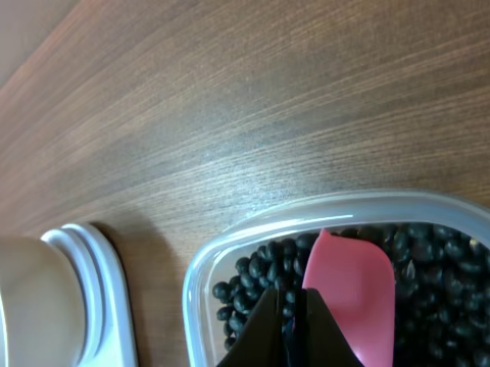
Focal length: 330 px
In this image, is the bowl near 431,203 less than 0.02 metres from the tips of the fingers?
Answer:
no
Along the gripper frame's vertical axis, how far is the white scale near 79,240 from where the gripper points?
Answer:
It's 4.5 inches down in the gripper's frame.
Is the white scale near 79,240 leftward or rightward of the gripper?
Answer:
I'd say left.
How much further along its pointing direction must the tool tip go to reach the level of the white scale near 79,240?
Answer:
Approximately 7.8 inches.
